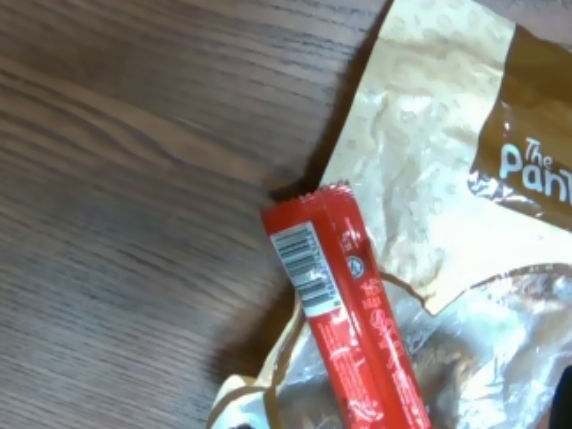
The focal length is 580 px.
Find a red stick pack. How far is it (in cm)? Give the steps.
Pixel: (361, 353)
Endpoints: (328, 371), (401, 345)
Apparent span = √((401 - 328)² + (371 - 345)²) = 77 px
Actual span ≈ 2.7 cm
Distance = focal length × actual span / apparent span = 580 × 2.7 / 77 = 20.3 cm
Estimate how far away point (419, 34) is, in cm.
20.0
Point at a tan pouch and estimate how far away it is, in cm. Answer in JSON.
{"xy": [519, 212], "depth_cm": 19.3}
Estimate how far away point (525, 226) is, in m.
0.194
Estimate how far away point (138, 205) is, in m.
0.220
